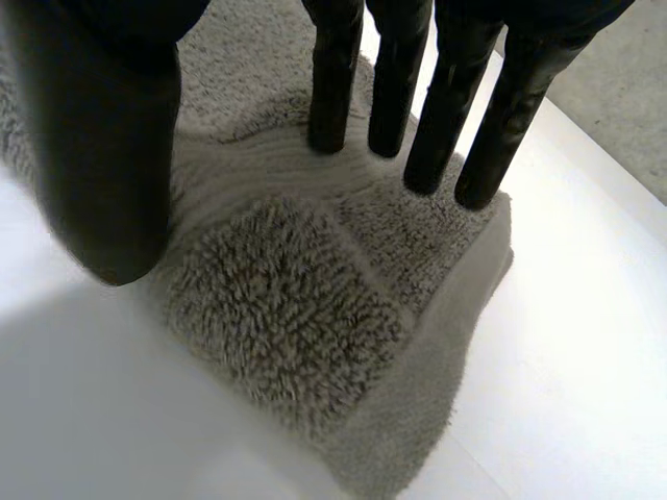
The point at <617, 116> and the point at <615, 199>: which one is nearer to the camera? the point at <615, 199>
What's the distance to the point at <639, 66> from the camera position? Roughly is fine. 49 cm
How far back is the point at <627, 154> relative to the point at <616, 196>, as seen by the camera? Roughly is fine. 8 cm
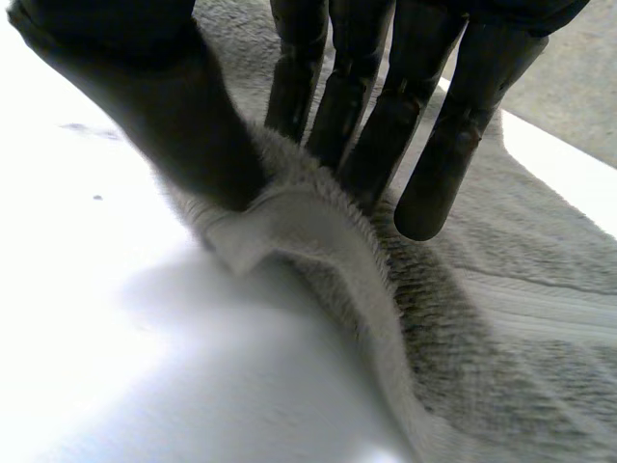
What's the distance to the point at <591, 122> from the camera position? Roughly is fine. 57 cm
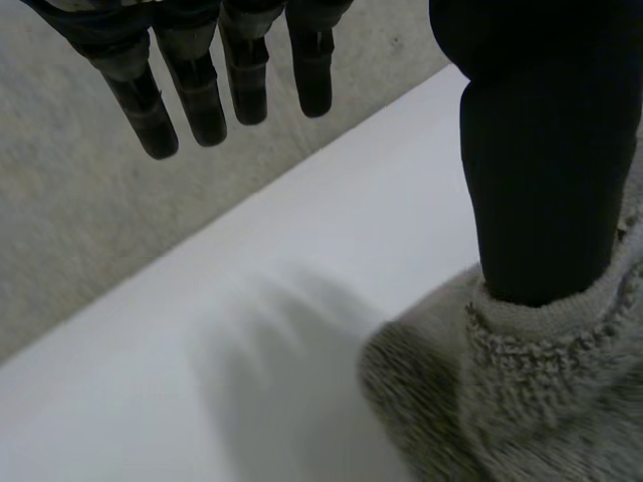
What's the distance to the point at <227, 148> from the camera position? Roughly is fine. 50 cm
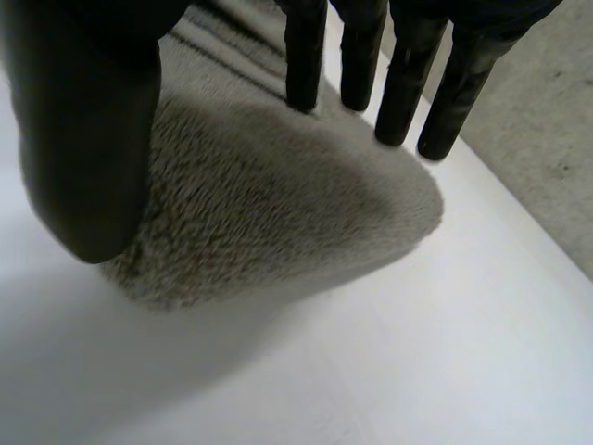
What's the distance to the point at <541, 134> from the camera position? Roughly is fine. 54 cm
